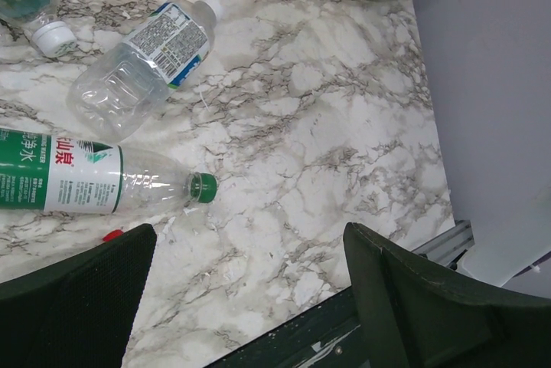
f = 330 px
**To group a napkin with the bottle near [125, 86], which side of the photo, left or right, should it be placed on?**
left

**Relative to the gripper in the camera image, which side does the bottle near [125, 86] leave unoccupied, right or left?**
right

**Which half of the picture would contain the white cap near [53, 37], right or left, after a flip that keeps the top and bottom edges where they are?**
right

